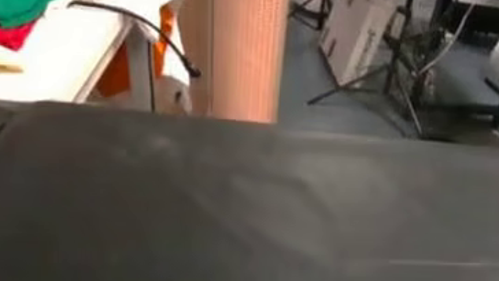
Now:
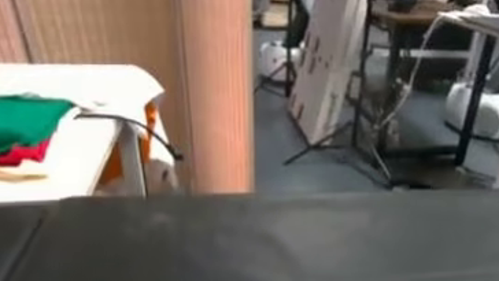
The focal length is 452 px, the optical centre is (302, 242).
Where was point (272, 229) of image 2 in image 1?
[309, 176]
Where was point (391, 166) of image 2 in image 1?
[423, 120]
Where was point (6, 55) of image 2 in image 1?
out of view
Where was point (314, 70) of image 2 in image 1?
[353, 1]
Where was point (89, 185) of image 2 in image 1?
[78, 91]
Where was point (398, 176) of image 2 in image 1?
[429, 131]
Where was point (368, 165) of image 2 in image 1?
[398, 115]
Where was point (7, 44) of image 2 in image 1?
out of view
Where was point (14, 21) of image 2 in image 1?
out of view
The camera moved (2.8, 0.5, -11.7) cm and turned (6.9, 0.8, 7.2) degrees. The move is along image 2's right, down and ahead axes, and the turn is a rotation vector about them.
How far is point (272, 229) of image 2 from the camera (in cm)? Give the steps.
In image 1: (309, 176)
Lens distortion: small
Corrected for the turn = (309, 176) rotated by (-6.9, -0.8, -7.2) degrees = (298, 231)
Parallax in x = 298 - 272 = 26 px
Pixels from centre = 298 - 302 = -4 px
Depth = (focal length * move right - pixels from centre * move ahead) / parallax = (452 * 2.8 - (-4) * (-11.7)) / 26 = (1265.6 - 46.8) / 26 = 1218.8 / 26 = 46.9 cm
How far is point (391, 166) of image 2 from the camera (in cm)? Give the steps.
In image 1: (423, 120)
Lens distortion: small
Corrected for the turn = (423, 120) rotated by (-6.9, -0.8, -7.2) degrees = (401, 164)
Parallax in x = 401 - 391 = 10 px
Pixels from centre = 401 - 302 = 99 px
Depth = (focal length * move right - pixels from centre * move ahead) / parallax = (452 * 2.8 - 99 * (-11.7)) / 10 = (1265.6 - (-1158.3)) / 10 = 2423.9 / 10 = 242.4 cm
